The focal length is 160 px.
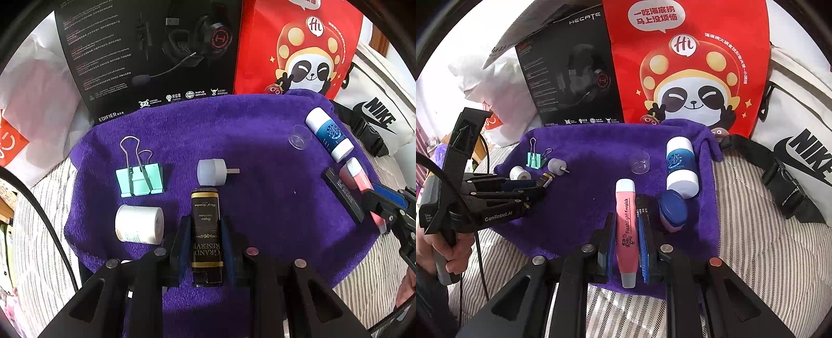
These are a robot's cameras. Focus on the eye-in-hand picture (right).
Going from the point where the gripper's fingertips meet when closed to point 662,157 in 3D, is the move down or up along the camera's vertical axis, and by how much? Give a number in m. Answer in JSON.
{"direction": "up", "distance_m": 0.064}

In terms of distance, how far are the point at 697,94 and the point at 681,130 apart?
6.0cm

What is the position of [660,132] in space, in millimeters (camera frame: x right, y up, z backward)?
(48, 63, -220)

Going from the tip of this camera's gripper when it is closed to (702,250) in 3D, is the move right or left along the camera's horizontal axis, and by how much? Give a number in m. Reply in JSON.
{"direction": "right", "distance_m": 0.063}

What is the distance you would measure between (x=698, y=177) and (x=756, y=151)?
12.6cm

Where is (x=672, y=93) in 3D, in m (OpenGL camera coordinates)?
(0.065, 0.119, -0.199)

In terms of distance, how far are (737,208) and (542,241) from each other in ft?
0.796

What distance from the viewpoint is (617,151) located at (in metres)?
0.244

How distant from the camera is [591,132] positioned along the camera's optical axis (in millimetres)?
255

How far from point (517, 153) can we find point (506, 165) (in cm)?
3.4

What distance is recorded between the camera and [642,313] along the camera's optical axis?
0.106m

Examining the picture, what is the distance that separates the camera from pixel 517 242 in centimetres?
15.5

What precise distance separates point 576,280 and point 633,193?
8.6 cm

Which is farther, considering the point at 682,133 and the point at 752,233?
the point at 682,133

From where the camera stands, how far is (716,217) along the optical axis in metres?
0.124

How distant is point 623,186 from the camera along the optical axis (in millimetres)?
134

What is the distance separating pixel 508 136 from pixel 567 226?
0.312m

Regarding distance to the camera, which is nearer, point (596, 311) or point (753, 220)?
point (596, 311)

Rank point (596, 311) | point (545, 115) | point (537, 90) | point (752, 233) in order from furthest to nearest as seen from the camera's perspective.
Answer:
point (545, 115) > point (537, 90) > point (752, 233) > point (596, 311)

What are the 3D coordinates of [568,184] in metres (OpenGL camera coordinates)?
(-0.083, -0.011, -0.216)

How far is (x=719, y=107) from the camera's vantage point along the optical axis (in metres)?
0.192

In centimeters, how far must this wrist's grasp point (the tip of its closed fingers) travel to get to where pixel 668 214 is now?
3.5

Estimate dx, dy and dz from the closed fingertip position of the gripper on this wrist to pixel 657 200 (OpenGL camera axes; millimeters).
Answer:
(34, 9, -51)

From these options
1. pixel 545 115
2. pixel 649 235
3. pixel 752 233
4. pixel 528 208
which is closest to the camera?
pixel 649 235

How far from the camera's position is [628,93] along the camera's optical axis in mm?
225

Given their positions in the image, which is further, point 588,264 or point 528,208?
point 528,208

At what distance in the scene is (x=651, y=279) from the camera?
65 millimetres
